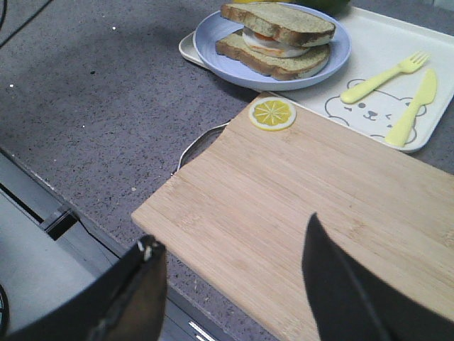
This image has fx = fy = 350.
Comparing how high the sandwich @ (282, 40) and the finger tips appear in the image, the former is higher.
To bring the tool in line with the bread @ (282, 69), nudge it right.
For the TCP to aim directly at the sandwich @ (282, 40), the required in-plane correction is 6.9 cm to the right and 5.9 cm up.
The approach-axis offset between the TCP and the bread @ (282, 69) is 37.8 cm.
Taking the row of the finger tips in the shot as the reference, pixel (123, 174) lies above it.
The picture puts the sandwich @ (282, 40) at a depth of 45.2 cm.
